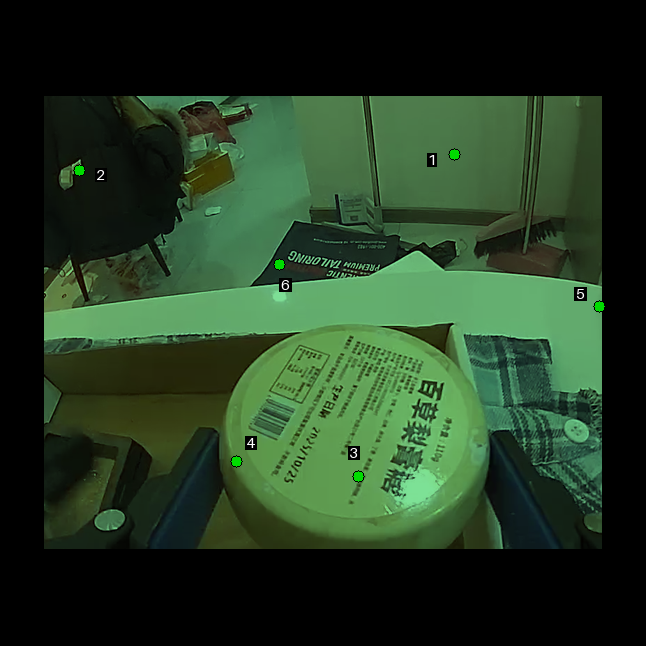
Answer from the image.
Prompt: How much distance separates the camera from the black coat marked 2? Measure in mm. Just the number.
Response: 1077

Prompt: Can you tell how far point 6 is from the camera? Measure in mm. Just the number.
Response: 1503

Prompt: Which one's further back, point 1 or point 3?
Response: point 1

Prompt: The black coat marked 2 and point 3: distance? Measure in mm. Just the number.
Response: 1324

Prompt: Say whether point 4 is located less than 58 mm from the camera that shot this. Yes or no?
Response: no

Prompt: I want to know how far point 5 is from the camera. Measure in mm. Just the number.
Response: 227

